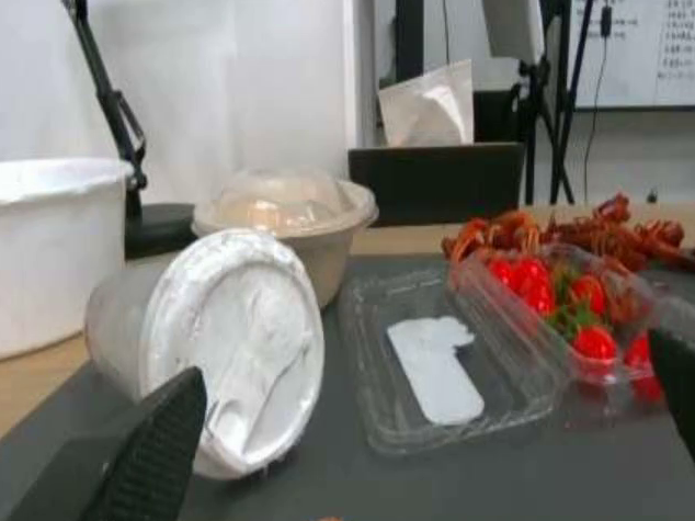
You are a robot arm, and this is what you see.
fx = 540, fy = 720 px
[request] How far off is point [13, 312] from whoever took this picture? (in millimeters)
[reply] 386 millimeters
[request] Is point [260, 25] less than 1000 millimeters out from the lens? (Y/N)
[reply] Y
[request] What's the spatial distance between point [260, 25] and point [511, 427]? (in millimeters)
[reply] 590 millimeters
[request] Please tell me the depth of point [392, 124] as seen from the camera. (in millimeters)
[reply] 712 millimeters
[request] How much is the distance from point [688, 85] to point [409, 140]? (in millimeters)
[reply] 2287 millimeters
